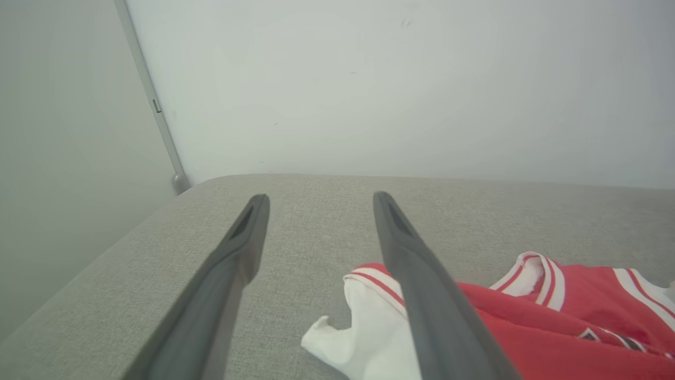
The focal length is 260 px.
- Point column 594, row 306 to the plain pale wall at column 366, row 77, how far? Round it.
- I get 0.54 m.
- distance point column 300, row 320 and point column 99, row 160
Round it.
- Around 0.65 m.
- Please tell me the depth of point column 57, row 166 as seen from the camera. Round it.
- Roughly 0.50 m from the viewpoint.
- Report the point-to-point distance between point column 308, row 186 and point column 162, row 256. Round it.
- approx 0.24 m
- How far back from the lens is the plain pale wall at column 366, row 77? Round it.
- I'd estimate 0.59 m.
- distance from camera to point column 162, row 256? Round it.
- 0.32 m, roughly.
